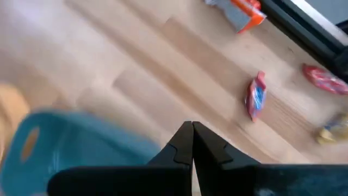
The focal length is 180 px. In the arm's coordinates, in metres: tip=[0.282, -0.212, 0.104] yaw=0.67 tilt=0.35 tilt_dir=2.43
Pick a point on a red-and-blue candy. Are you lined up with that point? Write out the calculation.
Red-and-blue candy: pixel (255, 95)
Where the gripper would land: (191, 111)
Error right in the image ≈ 0.075 m
Error up in the image ≈ 0.021 m
Image right, in the arm's axes = (cos(yaw), sin(yaw)) = (cos(0.67), sin(0.67)) = (0.784, 0.621)
Image up, in the arm's axes = (-sin(yaw), cos(yaw)) = (-0.621, 0.784)
Move = error right × image right + error up × image up = 0.075 × (0.784, 0.621) + 0.021 × (-0.621, 0.784) = (0.046, 0.063) m
Goal = tip + move = (0.282, -0.212) + (0.046, 0.063) = (0.328, -0.149) m
Length of the move = √(0.046² + 0.063²) = 0.078 m
Lined up (within 0.02 m)? 0.078 ≥ 0.02, so no
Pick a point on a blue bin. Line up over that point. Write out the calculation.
Blue bin: pixel (71, 142)
Where the gripper would land: (191, 111)
Error right in the image ≈ -0.153 m
Error up in the image ≈ -0.041 m
Image right, in the arm's axes = (cos(yaw), sin(yaw)) = (cos(0.67), sin(0.67)) = (0.784, 0.621)
Image up, in the arm's axes = (-sin(yaw), cos(yaw)) = (-0.621, 0.784)
Move = error right × image right + error up × image up = -0.153 × (0.784, 0.621) + (-0.041) × (-0.621, 0.784) = (-0.094, -0.127) m
Goal = tip + move = (0.282, -0.212) + (-0.094, -0.127) = (0.188, -0.339) m
Length of the move = √((-0.094)² + (-0.127)²) = 0.158 m
Lined up to begin with (within 0.02 m)? 0.158 ≥ 0.02, so no
